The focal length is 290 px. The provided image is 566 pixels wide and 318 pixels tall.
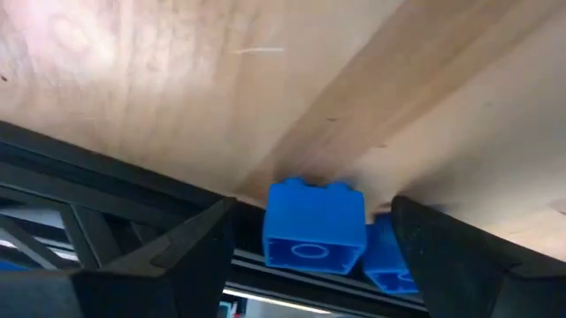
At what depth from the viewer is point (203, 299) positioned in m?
0.077

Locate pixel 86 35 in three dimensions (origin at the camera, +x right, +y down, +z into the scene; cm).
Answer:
(-4.5, -2.9, 6.5)

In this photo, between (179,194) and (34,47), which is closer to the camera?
(34,47)

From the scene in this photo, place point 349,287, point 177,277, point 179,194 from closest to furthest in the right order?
point 177,277
point 179,194
point 349,287

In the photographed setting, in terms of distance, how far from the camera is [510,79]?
6.3 centimetres

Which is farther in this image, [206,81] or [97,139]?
[97,139]

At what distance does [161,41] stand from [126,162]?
60mm

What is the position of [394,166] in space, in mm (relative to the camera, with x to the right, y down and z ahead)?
(36, 2, 93)

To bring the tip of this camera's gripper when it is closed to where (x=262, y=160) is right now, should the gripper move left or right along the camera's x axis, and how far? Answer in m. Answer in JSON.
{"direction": "left", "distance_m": 0.018}

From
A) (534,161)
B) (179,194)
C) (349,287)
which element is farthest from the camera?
(349,287)

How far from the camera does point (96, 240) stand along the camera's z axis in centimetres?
9.3

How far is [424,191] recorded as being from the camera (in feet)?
0.338

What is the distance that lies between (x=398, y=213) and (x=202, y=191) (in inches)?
2.97

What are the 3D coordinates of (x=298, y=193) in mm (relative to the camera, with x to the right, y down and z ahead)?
(5, 11, 101)

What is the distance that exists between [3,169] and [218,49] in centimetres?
8.3

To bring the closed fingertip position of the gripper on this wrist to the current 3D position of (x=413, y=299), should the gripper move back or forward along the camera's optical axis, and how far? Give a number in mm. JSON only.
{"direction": "forward", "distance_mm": 44}

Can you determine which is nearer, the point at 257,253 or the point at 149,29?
the point at 149,29

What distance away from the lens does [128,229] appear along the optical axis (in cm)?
10.2

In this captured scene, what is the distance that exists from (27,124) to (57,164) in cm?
1.6

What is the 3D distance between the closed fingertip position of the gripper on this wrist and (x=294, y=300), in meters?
0.053

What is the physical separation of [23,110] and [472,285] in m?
0.135

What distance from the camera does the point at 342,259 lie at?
0.103 m

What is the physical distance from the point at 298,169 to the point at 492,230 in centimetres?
9.2

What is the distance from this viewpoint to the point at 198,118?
84 millimetres

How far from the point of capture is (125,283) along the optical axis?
45 mm

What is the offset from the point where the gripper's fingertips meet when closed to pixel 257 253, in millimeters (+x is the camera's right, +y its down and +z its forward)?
(-21, 19, 8)

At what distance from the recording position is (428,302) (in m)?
0.082
